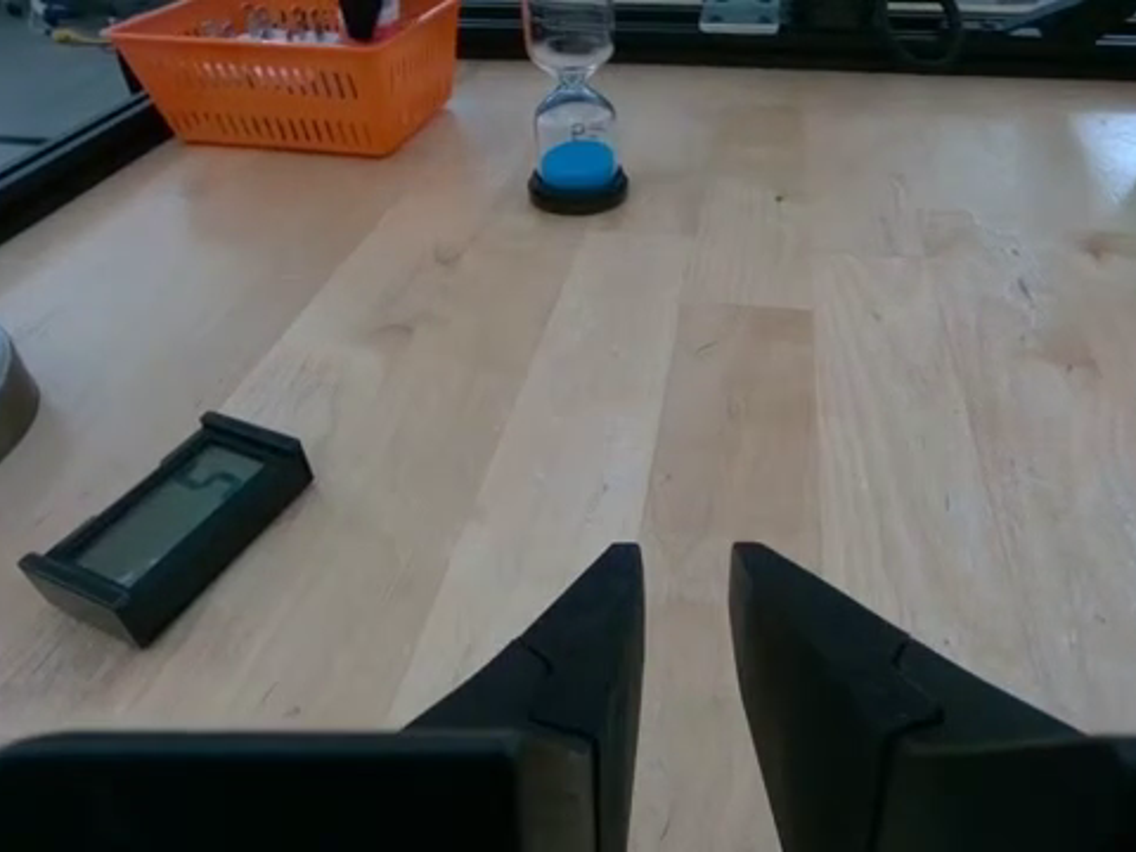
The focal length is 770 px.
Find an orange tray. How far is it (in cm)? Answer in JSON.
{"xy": [337, 98], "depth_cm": 37.1}
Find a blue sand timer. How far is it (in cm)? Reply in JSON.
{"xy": [581, 185], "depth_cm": 33.9}
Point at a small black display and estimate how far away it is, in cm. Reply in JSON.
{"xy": [133, 566], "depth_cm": 18.0}
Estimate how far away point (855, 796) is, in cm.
6.5
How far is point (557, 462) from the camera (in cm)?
22.3
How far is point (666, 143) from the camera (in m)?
0.40
